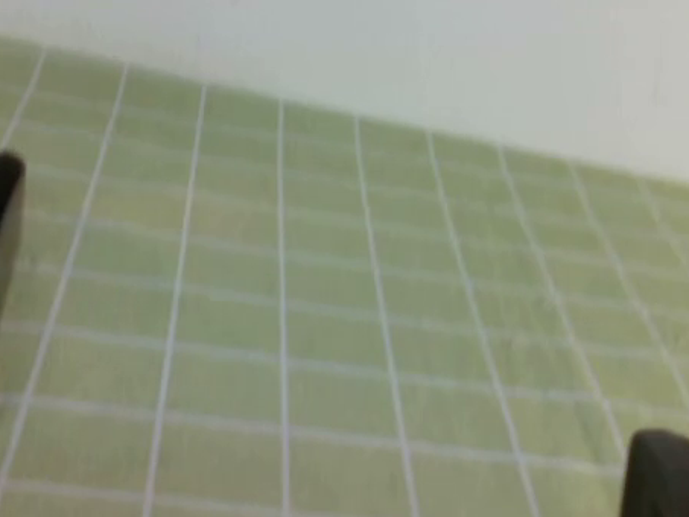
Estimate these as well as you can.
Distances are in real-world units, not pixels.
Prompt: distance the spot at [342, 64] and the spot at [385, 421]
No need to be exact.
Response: 26 cm

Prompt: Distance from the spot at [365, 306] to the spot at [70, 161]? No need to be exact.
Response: 16 cm

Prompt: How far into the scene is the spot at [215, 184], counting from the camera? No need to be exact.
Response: 47 cm

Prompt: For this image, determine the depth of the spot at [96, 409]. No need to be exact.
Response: 34 cm

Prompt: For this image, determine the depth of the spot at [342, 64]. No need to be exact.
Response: 55 cm

